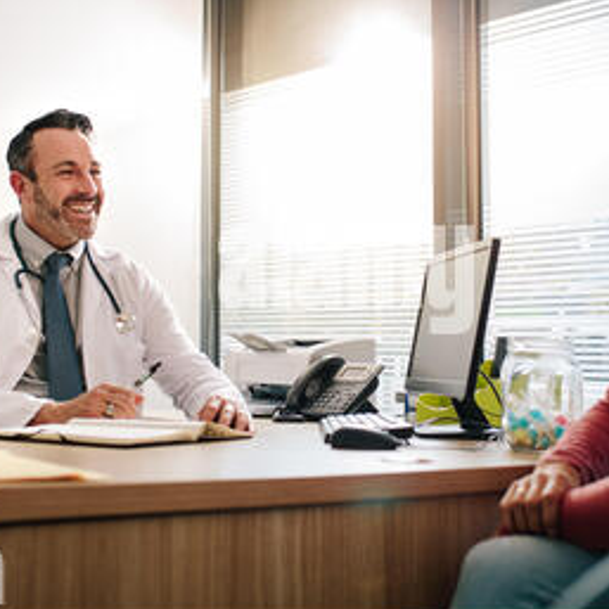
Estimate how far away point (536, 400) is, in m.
1.51
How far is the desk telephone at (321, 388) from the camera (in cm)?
222.9
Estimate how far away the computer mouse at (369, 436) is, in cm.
141.2
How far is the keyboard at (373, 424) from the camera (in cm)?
166.0
